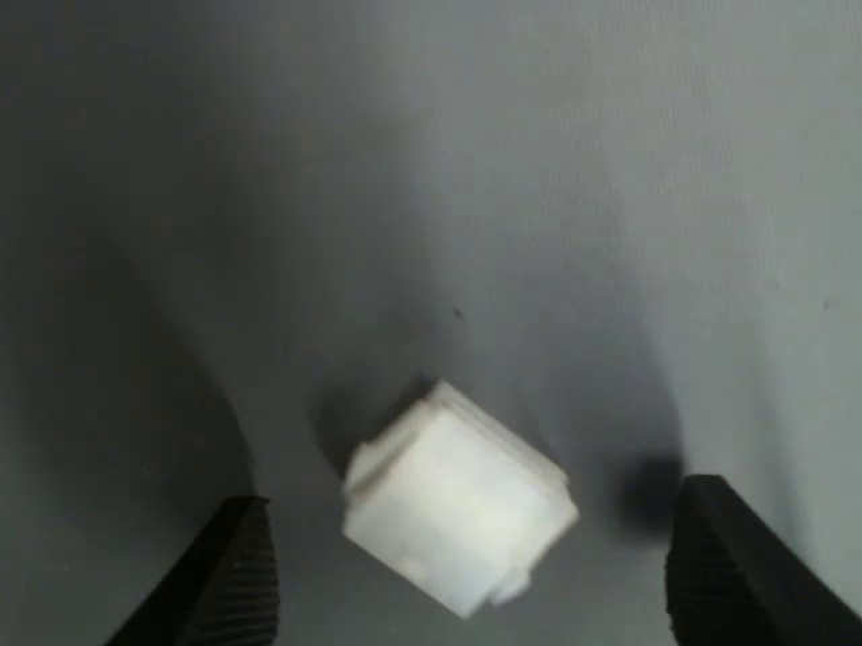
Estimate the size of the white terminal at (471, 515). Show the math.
Actual size ≈ 3.0 cm
Edge pixels: (371, 440), (537, 565)
Size in pixels = √((537 - 371)² + (565 - 440)²) = 208 px
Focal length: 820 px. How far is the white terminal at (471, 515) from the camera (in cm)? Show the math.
Distance = focal length × actual size / size in pixels = 820 × 3.0 / 208 = 11.8 cm
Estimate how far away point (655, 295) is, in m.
0.120
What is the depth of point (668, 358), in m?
0.122
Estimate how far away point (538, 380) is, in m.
0.123
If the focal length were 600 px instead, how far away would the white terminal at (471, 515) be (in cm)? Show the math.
Distance = focal length × actual size / size in pixels = 600 × 3.0 / 208 = 8.7 cm
